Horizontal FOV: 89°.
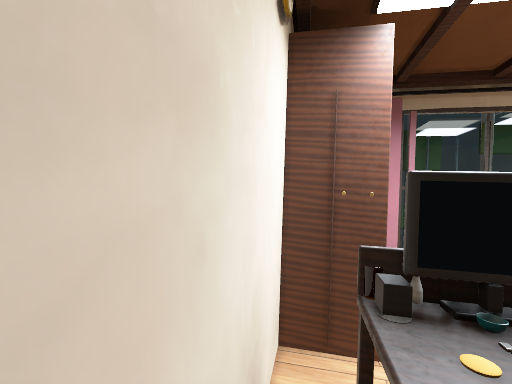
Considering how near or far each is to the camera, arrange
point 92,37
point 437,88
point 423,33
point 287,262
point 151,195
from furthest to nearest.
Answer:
point 437,88 > point 423,33 > point 287,262 > point 151,195 > point 92,37

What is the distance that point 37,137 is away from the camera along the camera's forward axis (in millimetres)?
198

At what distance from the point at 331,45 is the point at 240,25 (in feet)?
4.60

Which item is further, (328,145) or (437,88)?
(437,88)

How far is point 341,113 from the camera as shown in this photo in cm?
183.0

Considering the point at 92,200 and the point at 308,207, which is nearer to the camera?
the point at 92,200

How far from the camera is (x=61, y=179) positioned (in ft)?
0.71

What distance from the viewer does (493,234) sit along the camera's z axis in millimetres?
959

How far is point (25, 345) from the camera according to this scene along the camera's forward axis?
19.4 cm

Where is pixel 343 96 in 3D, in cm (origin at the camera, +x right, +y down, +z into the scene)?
(61.7, -67.3, 182.8)

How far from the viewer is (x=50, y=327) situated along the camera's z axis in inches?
8.38

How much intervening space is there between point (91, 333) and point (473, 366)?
90.0cm

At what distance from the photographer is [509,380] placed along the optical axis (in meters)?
0.64

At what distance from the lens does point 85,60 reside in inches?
9.32

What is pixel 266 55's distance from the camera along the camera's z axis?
1.09m

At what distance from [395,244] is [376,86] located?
211.6cm

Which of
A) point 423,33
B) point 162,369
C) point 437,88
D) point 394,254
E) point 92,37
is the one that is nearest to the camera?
point 92,37

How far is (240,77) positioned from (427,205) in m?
0.85

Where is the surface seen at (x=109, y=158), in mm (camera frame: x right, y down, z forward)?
(-152, -35, 269)

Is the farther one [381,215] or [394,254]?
[381,215]

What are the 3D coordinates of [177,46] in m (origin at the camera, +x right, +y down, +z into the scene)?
(-0.119, -0.220, 0.392)

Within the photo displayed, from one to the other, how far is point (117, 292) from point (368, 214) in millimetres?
1771

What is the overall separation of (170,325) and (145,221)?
182mm
